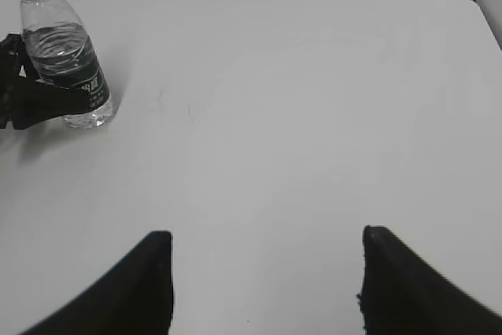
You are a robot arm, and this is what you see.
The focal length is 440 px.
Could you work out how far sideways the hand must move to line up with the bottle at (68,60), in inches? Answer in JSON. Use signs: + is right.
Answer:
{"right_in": -7.1}
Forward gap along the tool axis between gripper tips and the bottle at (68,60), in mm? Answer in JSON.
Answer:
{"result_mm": 326}
